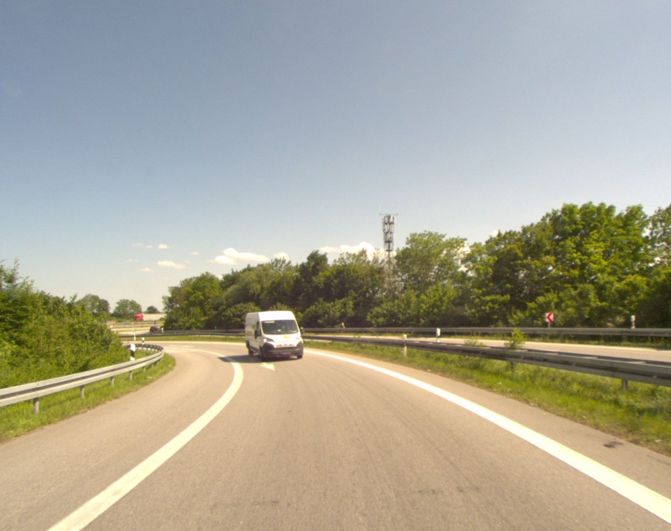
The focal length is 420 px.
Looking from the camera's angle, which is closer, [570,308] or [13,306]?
[13,306]

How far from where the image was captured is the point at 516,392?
8319mm

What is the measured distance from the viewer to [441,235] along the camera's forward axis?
157ft

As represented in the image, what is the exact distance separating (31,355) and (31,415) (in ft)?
20.4

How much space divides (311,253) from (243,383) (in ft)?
181

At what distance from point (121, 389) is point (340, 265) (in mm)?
48271

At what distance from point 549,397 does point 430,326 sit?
1149 inches

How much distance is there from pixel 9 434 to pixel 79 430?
1020mm

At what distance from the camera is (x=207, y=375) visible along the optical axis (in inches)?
647

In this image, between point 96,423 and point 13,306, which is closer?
point 96,423

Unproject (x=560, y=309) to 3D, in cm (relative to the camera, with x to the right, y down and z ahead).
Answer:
(1527, 296, 2750)

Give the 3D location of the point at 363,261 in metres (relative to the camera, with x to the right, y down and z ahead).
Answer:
(4.11, -0.36, 59.63)

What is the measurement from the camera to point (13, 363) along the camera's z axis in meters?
14.1

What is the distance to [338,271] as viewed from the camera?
191ft

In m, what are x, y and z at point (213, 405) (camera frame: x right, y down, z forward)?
(-2.80, 3.24, 9.39)

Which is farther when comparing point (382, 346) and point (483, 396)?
point (382, 346)

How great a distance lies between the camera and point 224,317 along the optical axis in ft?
235

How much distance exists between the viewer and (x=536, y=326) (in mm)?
26482

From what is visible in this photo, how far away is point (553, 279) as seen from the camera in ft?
99.3

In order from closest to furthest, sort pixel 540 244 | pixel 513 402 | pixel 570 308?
pixel 513 402 → pixel 570 308 → pixel 540 244

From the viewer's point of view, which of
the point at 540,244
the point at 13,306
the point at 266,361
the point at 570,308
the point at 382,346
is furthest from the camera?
the point at 540,244

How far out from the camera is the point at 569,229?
32199 millimetres

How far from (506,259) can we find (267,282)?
4827cm
